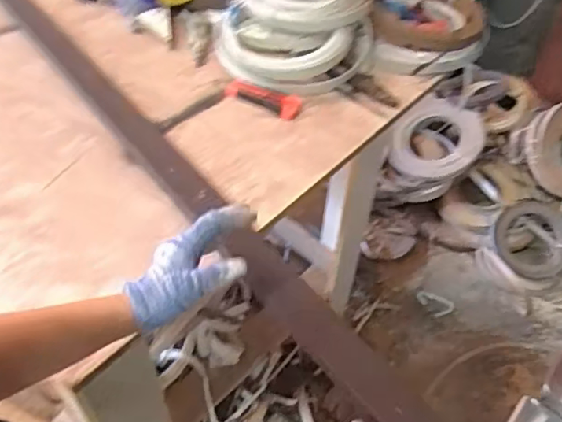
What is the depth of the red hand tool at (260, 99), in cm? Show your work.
Opposite edges: (224, 91), (301, 111)
Real size across the line of sight: about 11.7 cm
Size in pixels = sqrt((301 - 224)^2 + (111 - 91)^2) = 80 px
Focal length: about 550 px
Depth = focal length * real size / size in pixels = 550 * 11.7 / 80 = 80.4 cm
